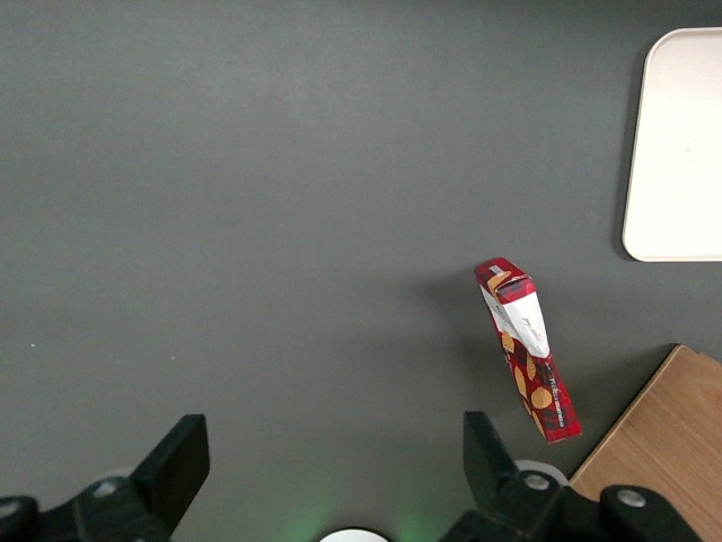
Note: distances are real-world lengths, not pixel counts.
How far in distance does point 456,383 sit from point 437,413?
5.4 centimetres

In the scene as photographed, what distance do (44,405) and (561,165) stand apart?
0.793 metres

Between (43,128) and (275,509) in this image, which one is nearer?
(43,128)

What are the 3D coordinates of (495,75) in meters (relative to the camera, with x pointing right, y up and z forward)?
(0.154, 0.236, 0.509)

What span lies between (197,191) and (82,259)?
0.189m

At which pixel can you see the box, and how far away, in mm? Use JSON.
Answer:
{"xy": [529, 351], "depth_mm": 499}

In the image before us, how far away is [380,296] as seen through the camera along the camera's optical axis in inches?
22.93

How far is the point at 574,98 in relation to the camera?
20.18 inches

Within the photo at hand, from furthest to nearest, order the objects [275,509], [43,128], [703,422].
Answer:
1. [275,509]
2. [43,128]
3. [703,422]

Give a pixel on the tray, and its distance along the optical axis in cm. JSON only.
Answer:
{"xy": [679, 148], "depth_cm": 52.0}

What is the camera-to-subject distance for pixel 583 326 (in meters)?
0.583

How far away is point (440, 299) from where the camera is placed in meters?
0.581

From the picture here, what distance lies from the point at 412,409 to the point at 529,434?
0.173 meters

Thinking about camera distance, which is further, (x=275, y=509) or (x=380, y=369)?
(x=275, y=509)

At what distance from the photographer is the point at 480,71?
509 millimetres

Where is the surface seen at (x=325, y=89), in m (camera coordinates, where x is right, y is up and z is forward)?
(-0.046, 0.223, 0.520)

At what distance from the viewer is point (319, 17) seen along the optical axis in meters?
0.501

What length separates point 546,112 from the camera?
1.697 ft

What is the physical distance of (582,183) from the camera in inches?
21.11
